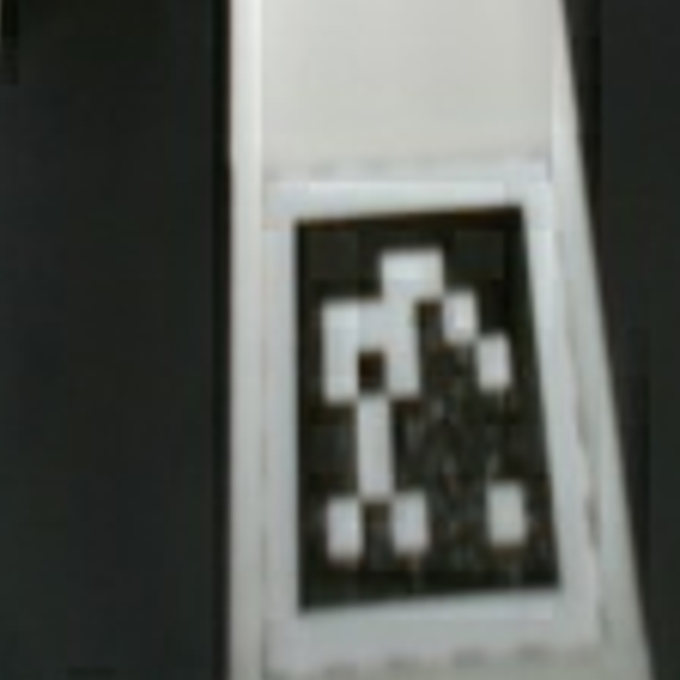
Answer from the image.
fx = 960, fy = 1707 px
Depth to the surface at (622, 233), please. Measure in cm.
approx. 20.4 cm
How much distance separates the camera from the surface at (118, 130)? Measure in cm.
approx. 20.8 cm
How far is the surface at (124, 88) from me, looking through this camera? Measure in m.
approx. 0.209 m
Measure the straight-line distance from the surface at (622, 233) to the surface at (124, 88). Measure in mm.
approx. 109 mm
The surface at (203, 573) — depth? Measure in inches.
approx. 7.7 in
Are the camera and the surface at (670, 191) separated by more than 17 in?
no
